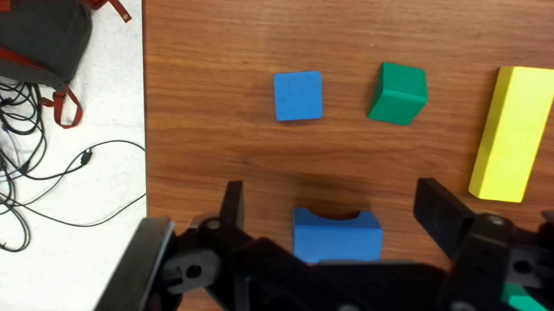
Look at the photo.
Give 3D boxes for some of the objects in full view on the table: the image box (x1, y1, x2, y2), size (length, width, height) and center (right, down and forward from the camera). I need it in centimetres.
1. green block: [367, 63, 428, 125]; [3.9, 3.2, 2.2]; [8.1, -4.1, 21.4] cm

